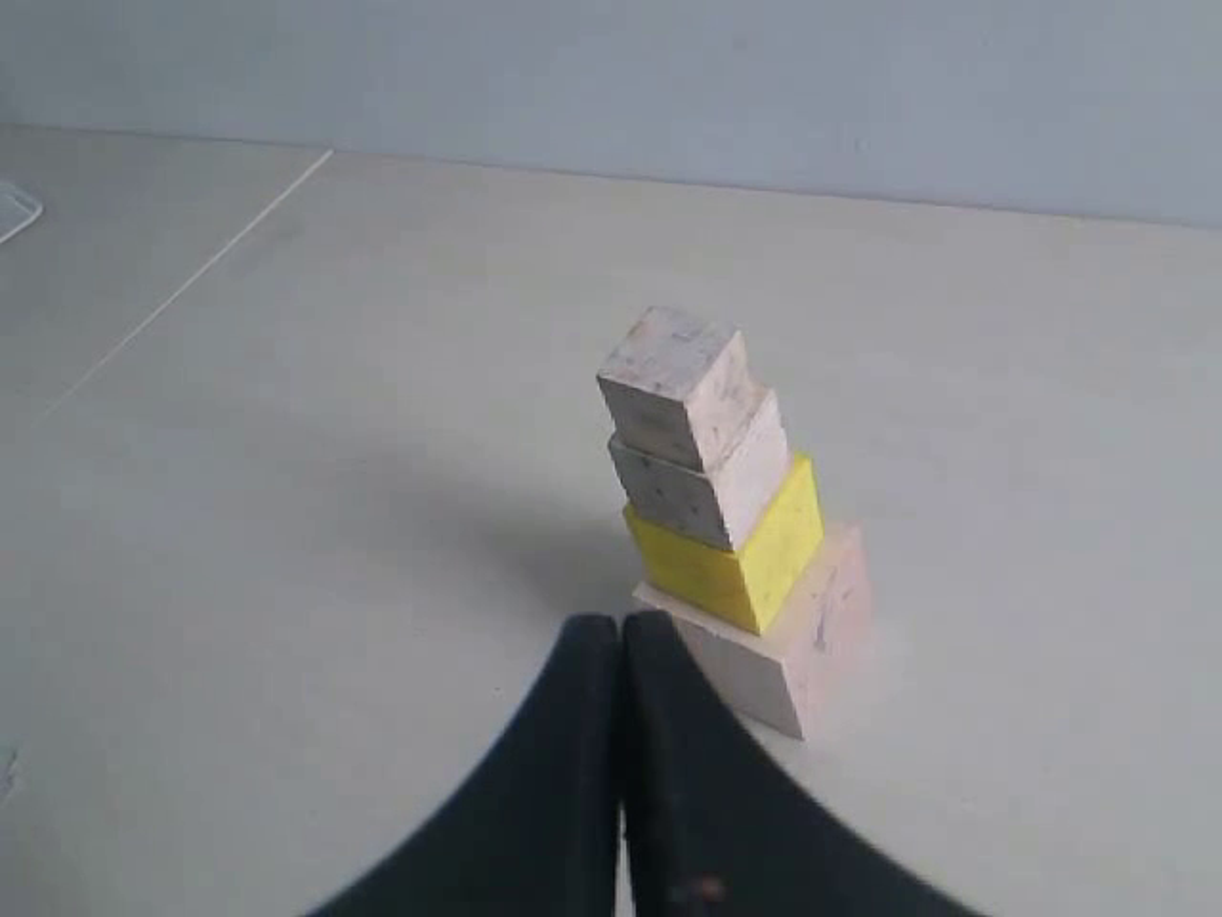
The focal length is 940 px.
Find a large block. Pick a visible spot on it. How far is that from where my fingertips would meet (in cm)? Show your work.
Where the fingertips would meet: pixel (619, 686), depth ≈ 12.0 cm
Large block: pixel (715, 507), depth ≈ 35.2 cm
Ahead = object depth − fingertip depth = 35.2 − 12.0 = 23.2 cm
Right of the fingertips ≈ 3.9 cm
Down from the fingertips ≈ -0.2 cm
Distance = √(ahead² + right² + down²) = √(23.2² + 3.9² + (-0.2)²) = 23.5 cm
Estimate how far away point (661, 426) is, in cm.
33.2
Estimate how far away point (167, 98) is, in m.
1.12
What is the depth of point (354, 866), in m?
0.48
